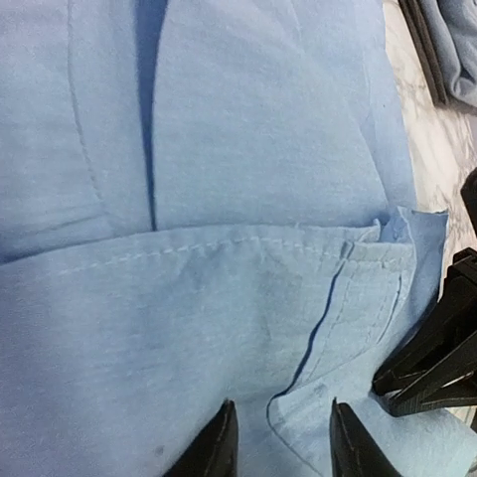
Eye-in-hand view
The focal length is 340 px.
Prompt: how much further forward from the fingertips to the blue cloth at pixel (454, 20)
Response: Approximately 0.304 m.

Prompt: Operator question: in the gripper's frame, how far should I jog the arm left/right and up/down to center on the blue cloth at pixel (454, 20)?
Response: Right: 0.196 m, then up: 0.200 m.

